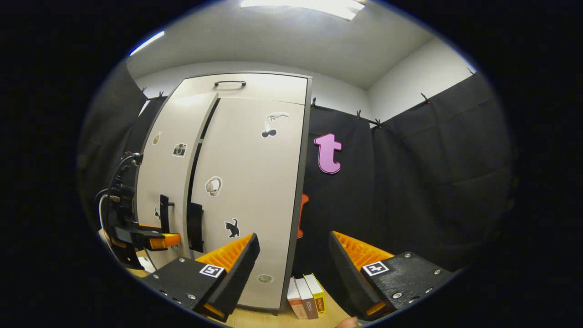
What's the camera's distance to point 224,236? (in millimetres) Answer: That's 269 millimetres.
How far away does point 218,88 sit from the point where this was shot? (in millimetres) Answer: The depth is 356 millimetres.
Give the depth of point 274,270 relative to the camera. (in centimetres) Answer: I'd estimate 27.7 centimetres.
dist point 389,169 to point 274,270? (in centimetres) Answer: 87.2 centimetres
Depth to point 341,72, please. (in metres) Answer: Estimated at 1.576 metres.
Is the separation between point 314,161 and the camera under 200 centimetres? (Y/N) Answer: Y
